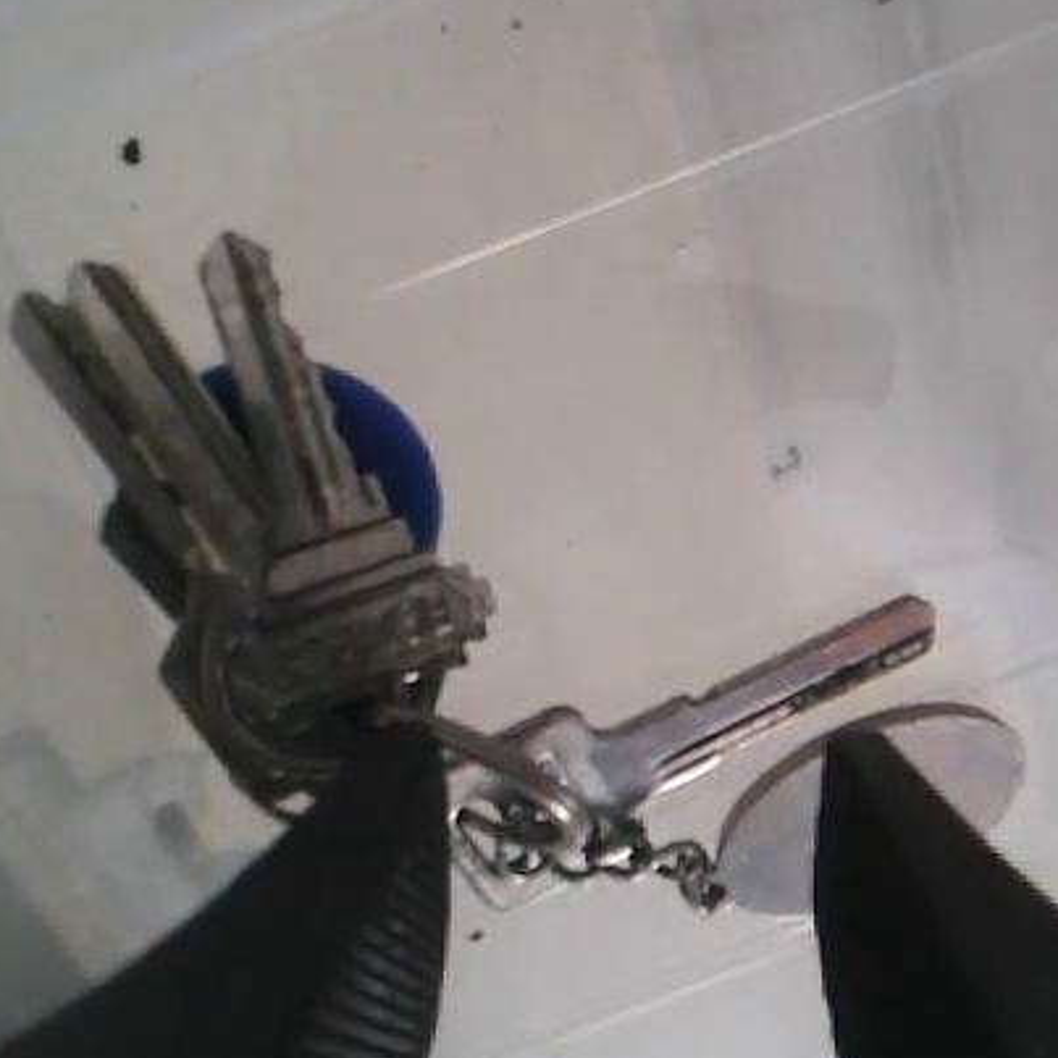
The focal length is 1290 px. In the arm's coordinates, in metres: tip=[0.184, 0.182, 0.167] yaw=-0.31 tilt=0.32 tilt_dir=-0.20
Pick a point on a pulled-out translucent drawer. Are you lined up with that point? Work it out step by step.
Pulled-out translucent drawer: pixel (993, 266)
Spot straight below the gripper: (388, 384)
Offset right in the picture ≈ 0.142 m
Offset up in the picture ≈ 0.020 m
Picture right, in the arm's axes = (cos(yaw), sin(yaw)) = (cos(-0.31), sin(-0.31)) = (0.952, -0.305)
Picture up, in the arm's axes = (-sin(yaw), cos(yaw)) = (0.305, 0.952)
Move = offset right × picture right + offset up × picture up = 0.142 × (0.952, -0.305) + 0.020 × (0.305, 0.952) = (0.141, -0.024) m
Target = tip + move = (0.184, 0.182) + (0.141, -0.024) = (0.325, 0.158) m
Distance to move = √(0.141² + (-0.024)²) = 0.143 m
Lined up (within 0.02 m)? 0.143 ≥ 0.02, so no
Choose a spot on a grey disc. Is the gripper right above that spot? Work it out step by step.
Grey disc: pixel (967, 767)
Spot straight below the gripper: (388, 384)
Offset right in the picture ≈ 0.149 m
Offset up in the picture ≈ -0.114 m
Picture right, in the arm's axes = (cos(yaw), sin(yaw)) = (cos(-0.31), sin(-0.31)) = (0.952, -0.305)
Picture up, in the arm's axes = (-sin(yaw), cos(yaw)) = (0.305, 0.952)
Move = offset right × picture right + offset up × picture up = 0.149 × (0.952, -0.305) + (-0.114) × (0.305, 0.952) = (0.107, -0.154) m
Target = tip + move = (0.184, 0.182) + (0.107, -0.154) = (0.291, 0.028) m
Distance to move = √(0.107² + (-0.154)²) = 0.188 m
Lined up (within 0.02 m)? 0.188 ≥ 0.02, so no
